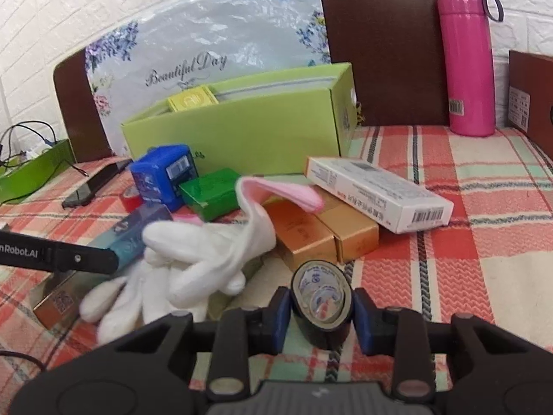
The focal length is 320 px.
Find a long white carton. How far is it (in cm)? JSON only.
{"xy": [379, 192], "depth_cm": 21.7}
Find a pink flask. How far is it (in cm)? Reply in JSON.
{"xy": [467, 64], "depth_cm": 32.6}
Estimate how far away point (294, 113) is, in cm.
29.6
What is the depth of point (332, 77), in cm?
41.4
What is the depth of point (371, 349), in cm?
9.3
